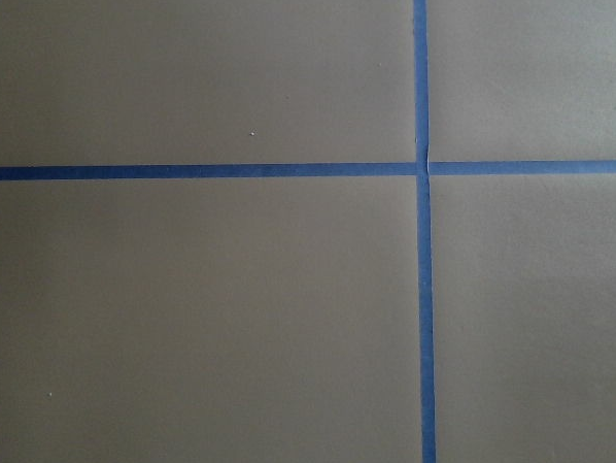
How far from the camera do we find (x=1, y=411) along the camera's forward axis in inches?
14.00

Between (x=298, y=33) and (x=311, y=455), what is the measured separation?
1.029ft

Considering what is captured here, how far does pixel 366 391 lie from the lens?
357mm

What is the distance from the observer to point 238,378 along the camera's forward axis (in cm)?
35.7

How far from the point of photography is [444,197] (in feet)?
1.191

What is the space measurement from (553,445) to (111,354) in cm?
33.4

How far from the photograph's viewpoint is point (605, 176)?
364 millimetres

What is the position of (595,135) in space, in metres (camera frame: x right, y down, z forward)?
(0.219, -0.073, 0.365)

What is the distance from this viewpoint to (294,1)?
36.7 centimetres

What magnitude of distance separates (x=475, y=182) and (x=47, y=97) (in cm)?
32.5

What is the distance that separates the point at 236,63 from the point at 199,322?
195mm

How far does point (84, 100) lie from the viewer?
1.192 feet

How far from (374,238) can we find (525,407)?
0.169 meters

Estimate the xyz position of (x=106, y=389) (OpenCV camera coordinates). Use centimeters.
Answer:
(-14.8, 11.6, 35.6)

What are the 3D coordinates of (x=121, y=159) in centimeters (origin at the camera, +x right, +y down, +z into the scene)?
(-13.9, -5.3, 36.2)

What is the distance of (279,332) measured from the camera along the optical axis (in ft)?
1.177

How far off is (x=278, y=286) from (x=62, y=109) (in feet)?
0.679

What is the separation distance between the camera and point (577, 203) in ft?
1.192
